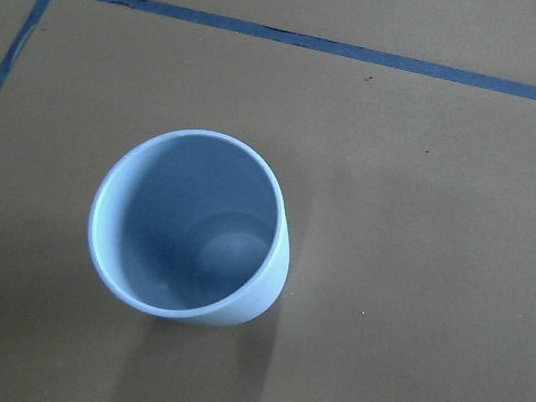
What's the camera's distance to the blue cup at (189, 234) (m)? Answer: About 0.300 m.
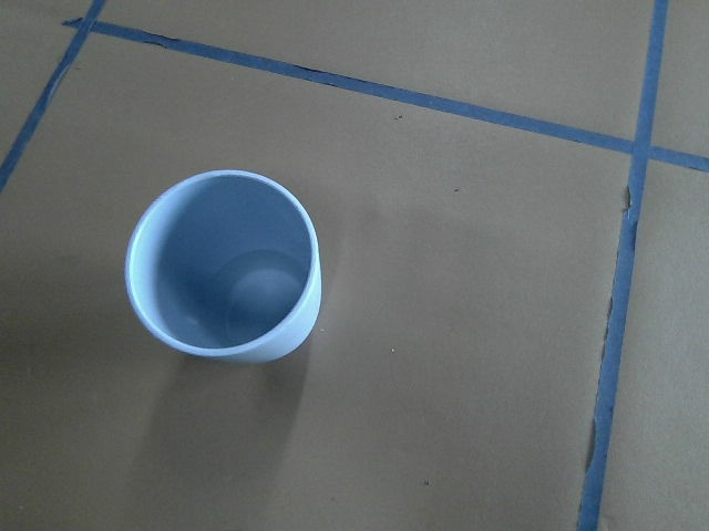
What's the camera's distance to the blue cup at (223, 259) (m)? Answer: About 0.294 m.
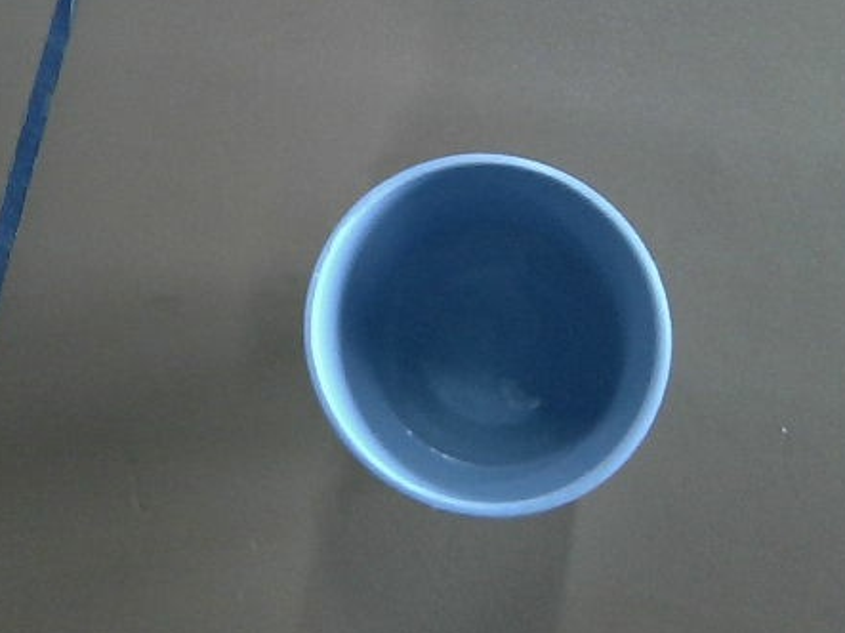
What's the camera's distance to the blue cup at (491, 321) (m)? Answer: About 0.285 m.
